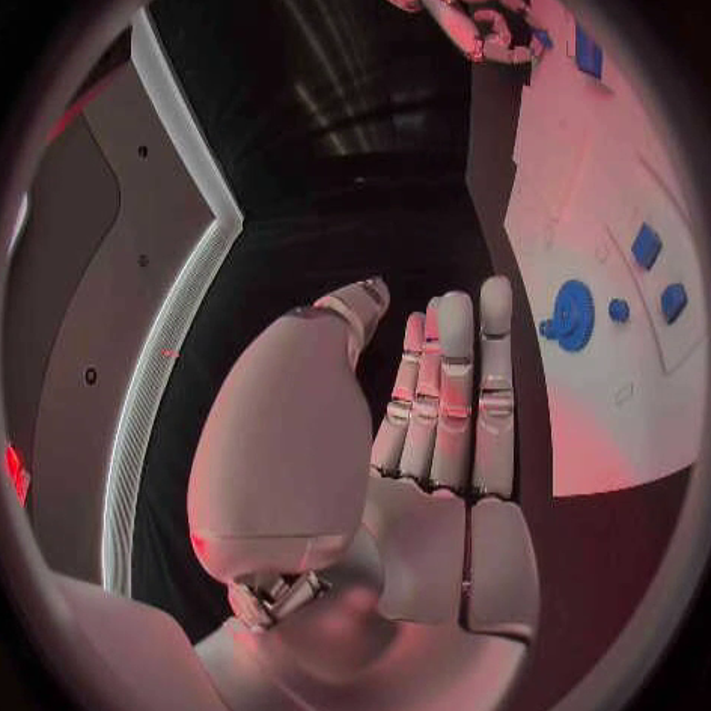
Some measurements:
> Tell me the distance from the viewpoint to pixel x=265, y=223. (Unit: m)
1.334 m
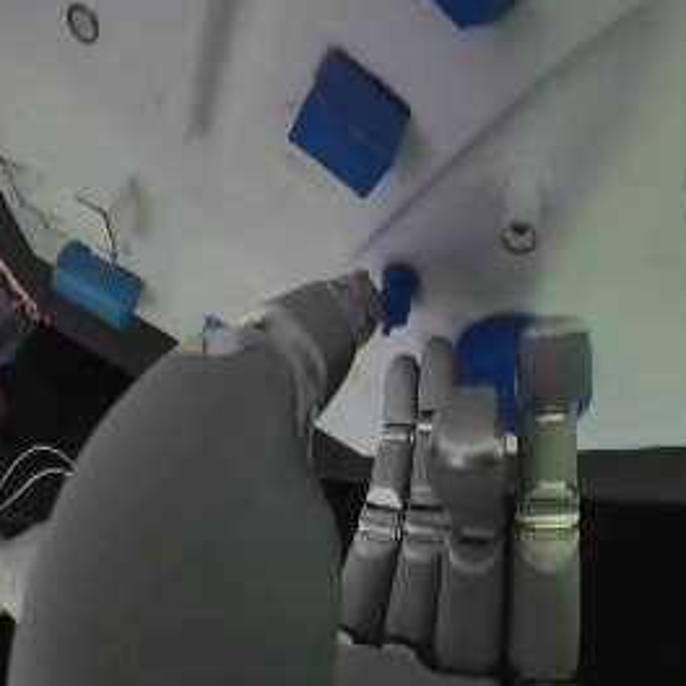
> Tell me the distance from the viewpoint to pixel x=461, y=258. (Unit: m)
0.115 m
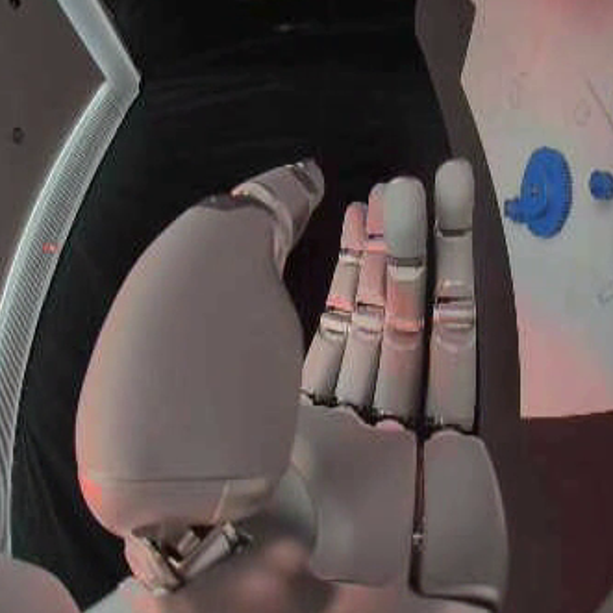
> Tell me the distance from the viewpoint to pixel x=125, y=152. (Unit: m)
1.017 m
